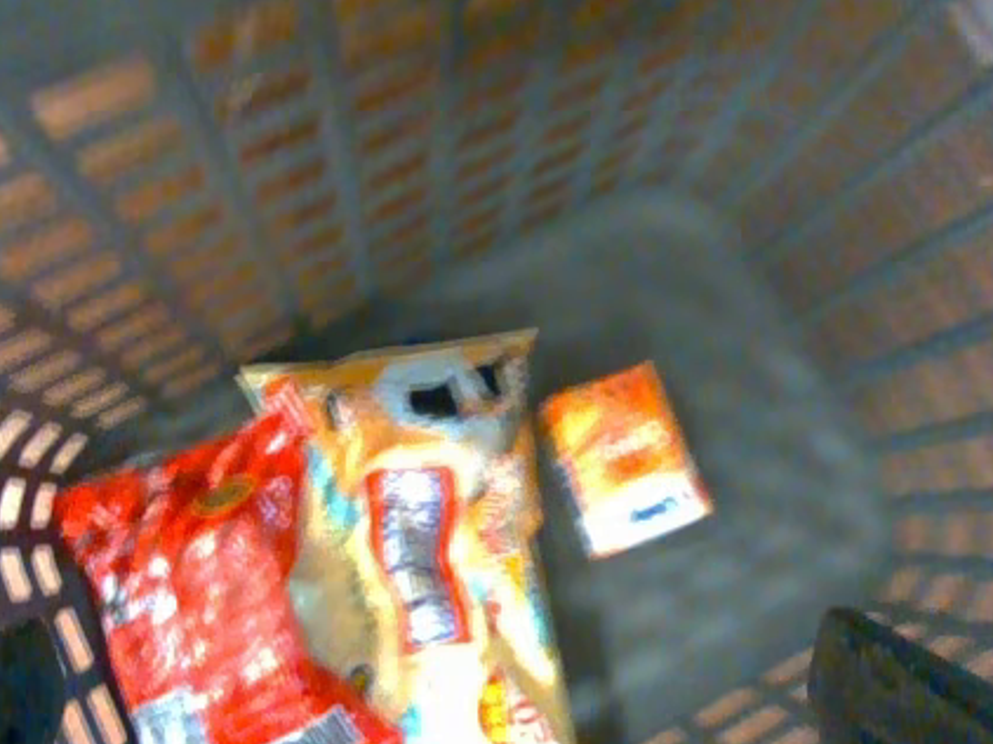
Q1. Is the snack bag located at column 610, row 420 leftward or rightward of the gripper?
A1. Right, judging by the image.

Q2. How far left or right should I steer the arm to line up with the yellow chip bag located at column 422, row 516 (centimetres)?
A2. Probably 0.8 centimeters to the left.

Q3. How far forward is the yellow chip bag located at column 422, row 516, measured from the fingertips along where the gripper points (centimetres)?
A3. Something like 19.1 centimeters.

